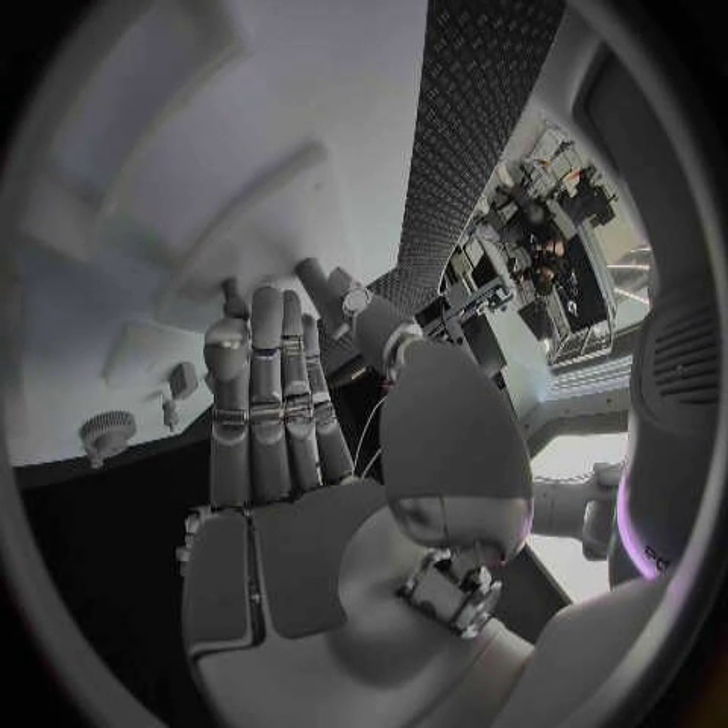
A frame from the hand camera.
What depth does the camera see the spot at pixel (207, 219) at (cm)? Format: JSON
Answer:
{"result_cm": 6.4}
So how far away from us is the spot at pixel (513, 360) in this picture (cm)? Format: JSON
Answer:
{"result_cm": 276.9}
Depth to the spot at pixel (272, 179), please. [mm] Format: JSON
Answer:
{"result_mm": 69}
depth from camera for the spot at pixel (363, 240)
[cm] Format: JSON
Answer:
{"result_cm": 15.2}
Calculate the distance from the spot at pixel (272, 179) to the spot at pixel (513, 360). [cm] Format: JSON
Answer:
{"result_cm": 372.5}
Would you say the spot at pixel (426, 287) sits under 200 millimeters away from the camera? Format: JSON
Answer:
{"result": false}
